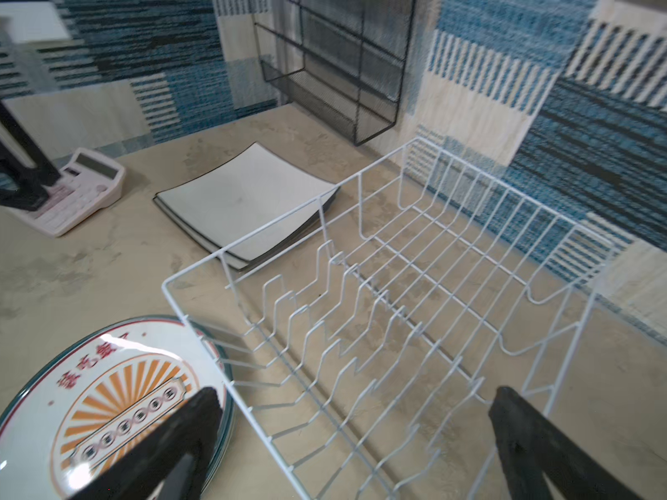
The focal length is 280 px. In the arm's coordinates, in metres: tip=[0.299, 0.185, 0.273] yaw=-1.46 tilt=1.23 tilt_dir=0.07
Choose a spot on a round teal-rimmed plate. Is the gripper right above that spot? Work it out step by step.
Round teal-rimmed plate: pixel (120, 381)
Going straight down, the gripper lands at: (327, 488)
Error right in the image ≈ -0.230 m
Error up in the image ≈ 0.085 m
Image right, in the arm's axes = (cos(yaw), sin(yaw)) = (cos(-1.46), sin(-1.46)) = (0.111, -0.994)
Image up, in the arm's axes = (-sin(yaw), cos(yaw)) = (0.994, 0.111)
Move = error right × image right + error up × image up = -0.230 × (0.111, -0.994) + 0.085 × (0.994, 0.111) = (0.059, 0.238) m
Target = tip + move = (0.299, 0.185) + (0.059, 0.238) = (0.358, 0.423) m
Distance to move = √(0.059² + 0.238²) = 0.245 m
Lined up (within 0.02 m)? 0.245 ≥ 0.02, so no
